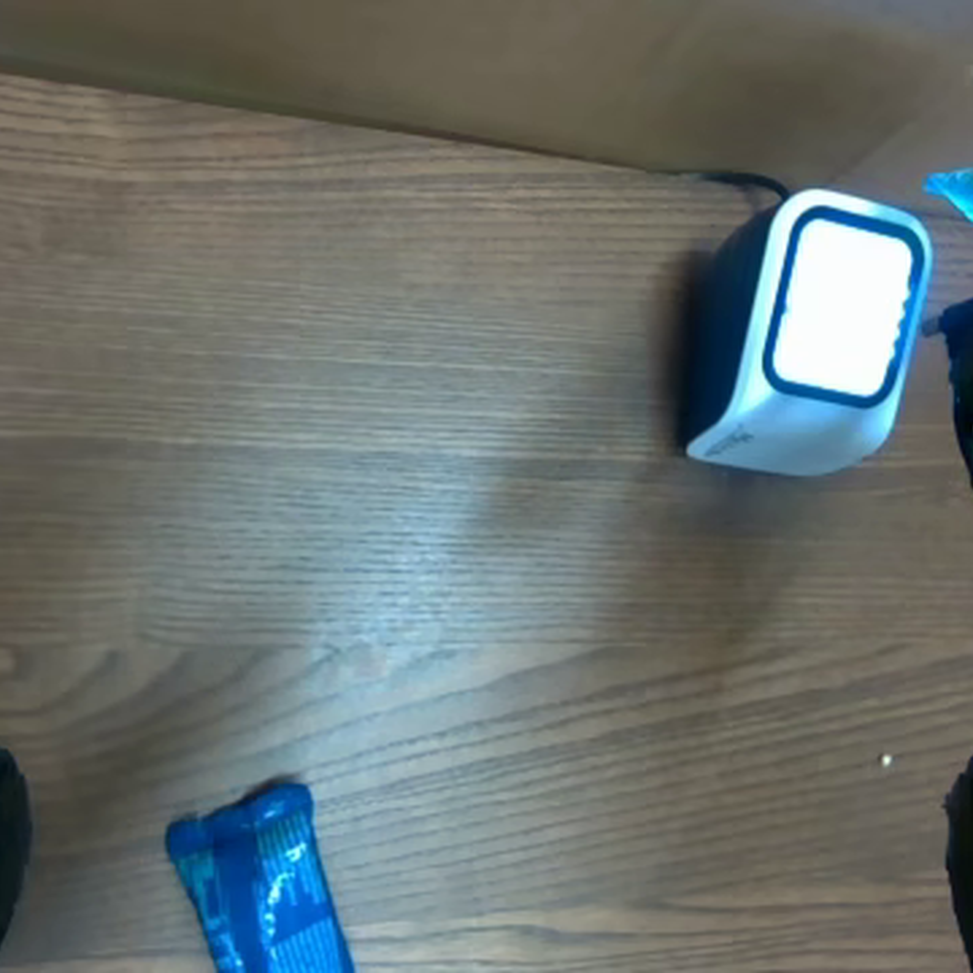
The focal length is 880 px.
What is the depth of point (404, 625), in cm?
40.6
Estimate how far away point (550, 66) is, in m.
0.402
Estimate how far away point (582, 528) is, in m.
0.438
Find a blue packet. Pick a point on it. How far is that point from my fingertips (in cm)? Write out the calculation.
Where the fingertips would meet: pixel (470, 800), depth ~ 9.5 cm
Blue packet: pixel (241, 852), depth ~ 35.3 cm
Ahead = object depth - fingertip depth = 35.3 - 9.5 = 25.8 cm
Right of the fingertips ~ -9.5 cm
Down from the fingertips ~ 11.3 cm
Total distance = sqrt(ahead**2 + right**2 + down**2) = sqrt(25.8**2 + (-9.5)**2 + 11.3**2) = 29.7 cm
